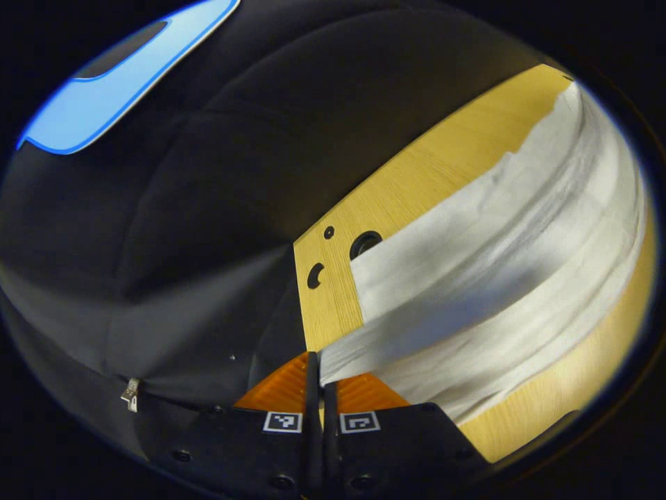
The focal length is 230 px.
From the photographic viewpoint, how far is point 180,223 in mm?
258

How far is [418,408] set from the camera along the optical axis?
63 millimetres

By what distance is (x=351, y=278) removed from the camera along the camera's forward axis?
0.303 metres

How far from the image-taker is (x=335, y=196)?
1.225 ft

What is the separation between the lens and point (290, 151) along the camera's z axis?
0.250 m

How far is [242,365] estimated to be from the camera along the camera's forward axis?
1.411 ft

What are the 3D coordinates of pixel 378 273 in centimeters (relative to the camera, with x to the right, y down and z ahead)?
(5.6, 3.3, 26.5)

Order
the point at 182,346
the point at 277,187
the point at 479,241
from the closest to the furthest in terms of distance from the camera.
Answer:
the point at 479,241 → the point at 277,187 → the point at 182,346

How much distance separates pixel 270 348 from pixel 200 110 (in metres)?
0.530

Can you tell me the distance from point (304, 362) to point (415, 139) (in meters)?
0.394

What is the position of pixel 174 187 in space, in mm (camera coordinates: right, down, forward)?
(-191, -87, 209)

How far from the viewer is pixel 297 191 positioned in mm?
322

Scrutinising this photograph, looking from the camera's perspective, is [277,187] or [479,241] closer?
[479,241]

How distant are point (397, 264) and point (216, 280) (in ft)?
1.099

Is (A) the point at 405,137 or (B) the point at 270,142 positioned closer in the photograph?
(B) the point at 270,142

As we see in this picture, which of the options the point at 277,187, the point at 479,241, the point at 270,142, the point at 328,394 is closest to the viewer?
the point at 328,394

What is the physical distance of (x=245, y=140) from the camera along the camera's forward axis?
209 millimetres

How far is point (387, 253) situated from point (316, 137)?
190 mm

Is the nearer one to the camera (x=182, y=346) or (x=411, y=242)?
(x=411, y=242)

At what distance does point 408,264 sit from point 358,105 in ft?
0.754

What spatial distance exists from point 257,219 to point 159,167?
0.182m

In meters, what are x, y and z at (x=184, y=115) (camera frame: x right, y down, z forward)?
(-0.145, -0.155, 0.144)

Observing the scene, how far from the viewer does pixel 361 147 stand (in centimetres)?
29.3
